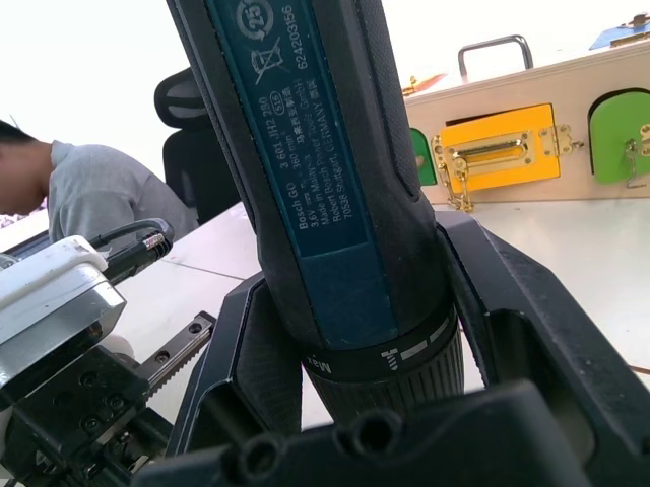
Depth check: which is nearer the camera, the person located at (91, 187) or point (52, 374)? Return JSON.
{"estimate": "point (52, 374)"}
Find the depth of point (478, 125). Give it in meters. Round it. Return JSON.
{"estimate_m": 0.32}
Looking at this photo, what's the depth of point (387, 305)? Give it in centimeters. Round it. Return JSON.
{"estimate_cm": 7}
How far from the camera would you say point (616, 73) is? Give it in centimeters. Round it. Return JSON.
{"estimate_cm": 26}
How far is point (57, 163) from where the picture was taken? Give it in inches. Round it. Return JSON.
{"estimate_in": 33}
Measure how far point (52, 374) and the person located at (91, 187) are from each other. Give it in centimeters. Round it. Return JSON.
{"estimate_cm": 81}
